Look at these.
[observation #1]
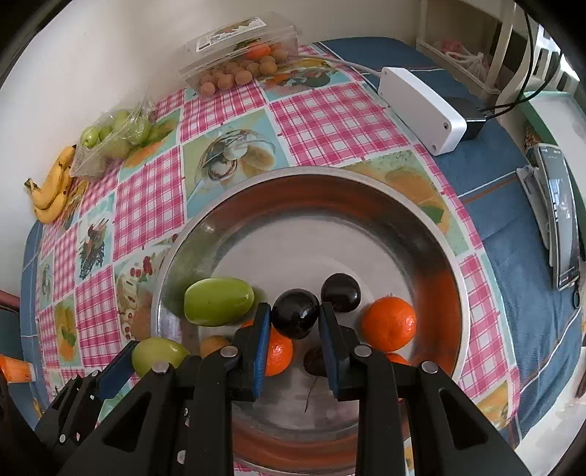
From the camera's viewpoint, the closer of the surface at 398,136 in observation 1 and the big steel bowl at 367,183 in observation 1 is the big steel bowl at 367,183 in observation 1.
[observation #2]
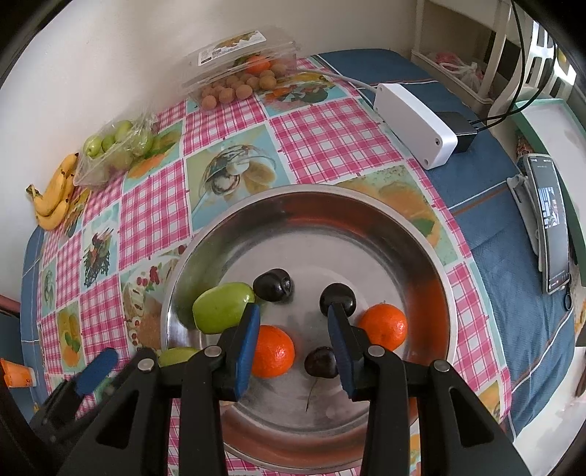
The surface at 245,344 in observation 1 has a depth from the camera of 8.5cm.
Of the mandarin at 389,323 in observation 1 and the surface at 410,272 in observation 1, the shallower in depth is the mandarin at 389,323 in observation 1.
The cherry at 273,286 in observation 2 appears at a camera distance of 16.3cm.
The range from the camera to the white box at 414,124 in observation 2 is 18.3cm.
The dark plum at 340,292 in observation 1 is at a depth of 14.1cm.
